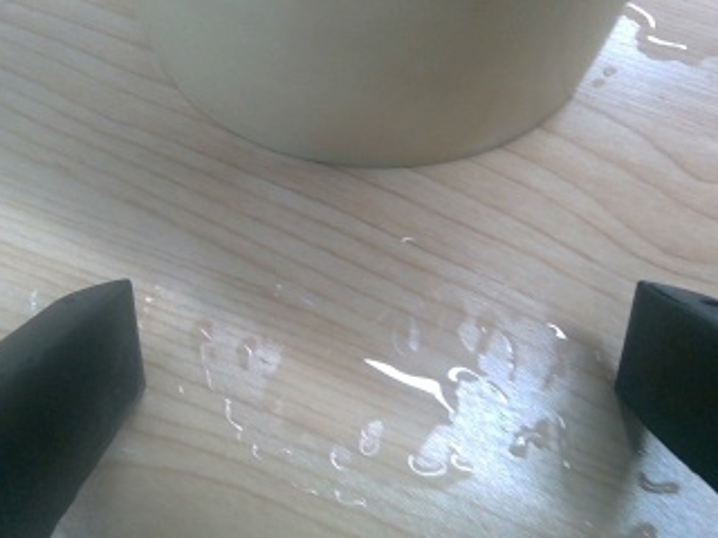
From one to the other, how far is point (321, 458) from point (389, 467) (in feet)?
0.044

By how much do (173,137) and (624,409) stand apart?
12.7 centimetres

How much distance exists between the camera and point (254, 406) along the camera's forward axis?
0.330 feet

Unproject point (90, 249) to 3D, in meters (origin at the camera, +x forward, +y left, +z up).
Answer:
(0.114, 0.065, 0.005)

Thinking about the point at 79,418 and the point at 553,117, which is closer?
the point at 79,418

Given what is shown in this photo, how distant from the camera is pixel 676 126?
0.139m

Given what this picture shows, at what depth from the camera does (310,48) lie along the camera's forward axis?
0.095 m

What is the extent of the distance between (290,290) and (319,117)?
0.133 ft

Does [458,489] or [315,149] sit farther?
[315,149]

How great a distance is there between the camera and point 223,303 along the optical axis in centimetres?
11.0

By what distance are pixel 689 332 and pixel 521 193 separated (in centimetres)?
6.0

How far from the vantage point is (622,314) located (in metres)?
0.113

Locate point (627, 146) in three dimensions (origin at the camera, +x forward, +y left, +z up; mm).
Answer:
(135, -72, 33)

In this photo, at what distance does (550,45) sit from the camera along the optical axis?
10.6cm

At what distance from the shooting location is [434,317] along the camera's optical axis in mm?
111

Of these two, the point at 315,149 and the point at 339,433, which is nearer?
the point at 339,433

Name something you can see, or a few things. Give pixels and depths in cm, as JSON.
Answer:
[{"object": "cream container", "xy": [378, 77], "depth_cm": 10.1}]

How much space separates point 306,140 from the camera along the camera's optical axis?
0.121 m
